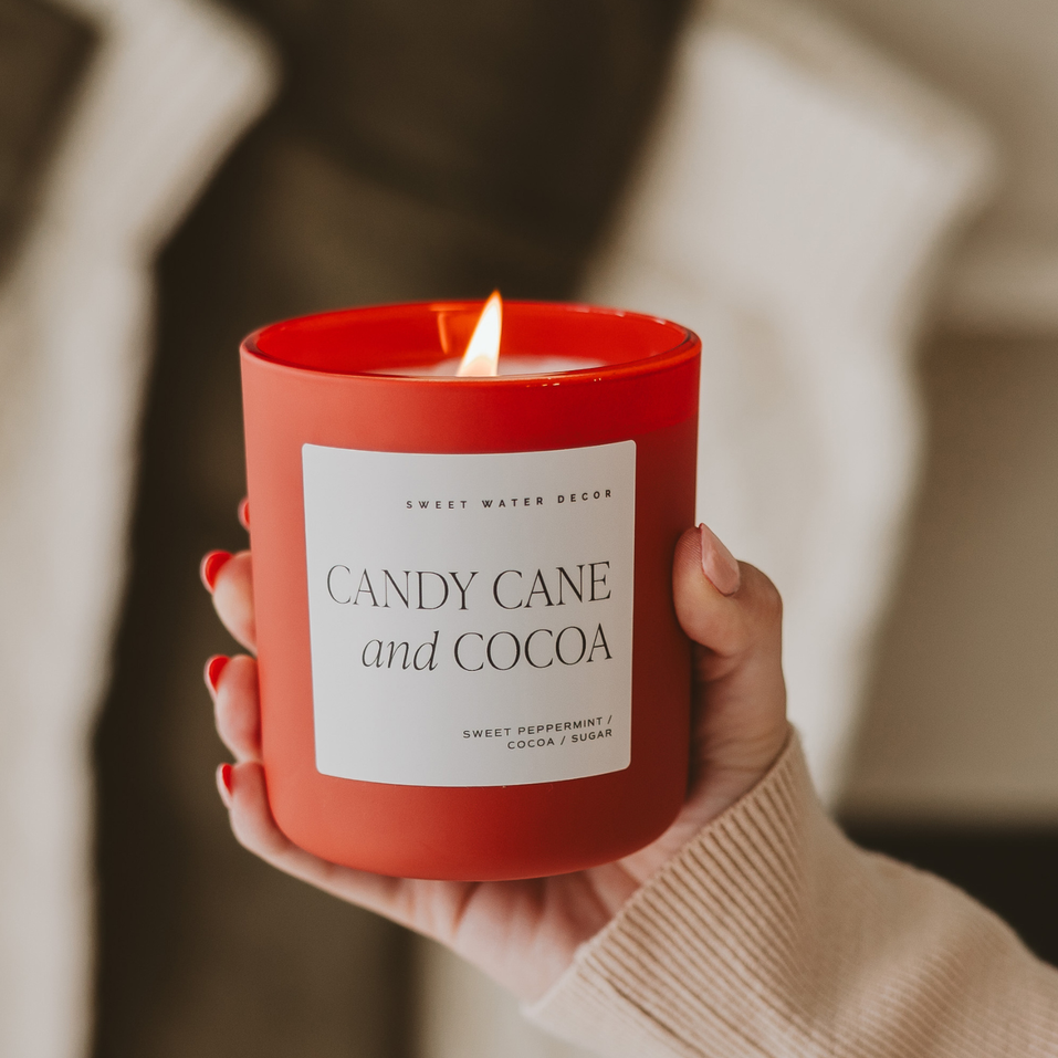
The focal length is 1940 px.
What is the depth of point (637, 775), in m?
0.355
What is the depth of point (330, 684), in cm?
34.6
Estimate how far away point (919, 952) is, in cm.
41.0
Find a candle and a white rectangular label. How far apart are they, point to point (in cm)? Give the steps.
Candle: pixel (471, 584), depth ~ 33.0 cm
White rectangular label: pixel (471, 613), depth ~ 33.2 cm
Gap in the image plane ~ 0.5 cm
Depth gap = 33.2 - 33.0 = 0.2 cm
Straight-line distance = sqrt(gap in the image plane**2 + depth gap**2) = sqrt(0.5**2 + 0.2**2) = 0.5 cm
